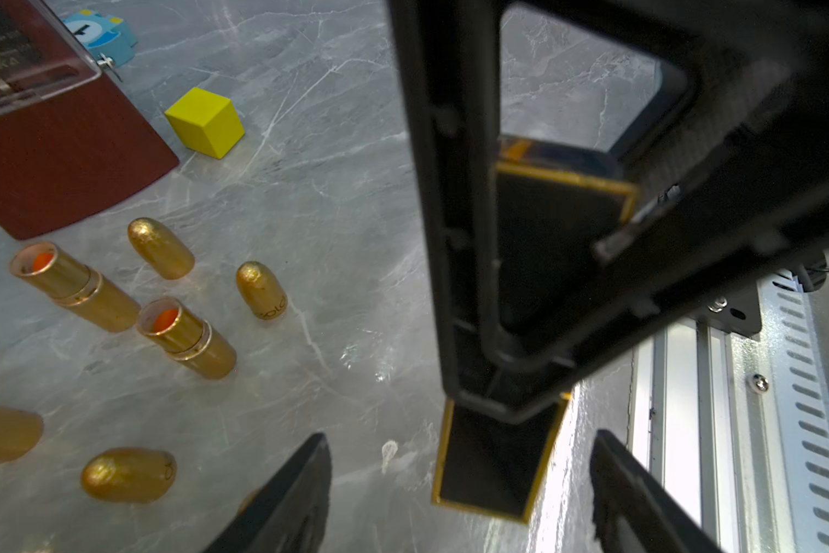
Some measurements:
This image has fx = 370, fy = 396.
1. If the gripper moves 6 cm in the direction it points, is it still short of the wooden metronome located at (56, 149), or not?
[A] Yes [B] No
A
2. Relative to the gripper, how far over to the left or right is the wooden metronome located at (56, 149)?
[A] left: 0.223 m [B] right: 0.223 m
A
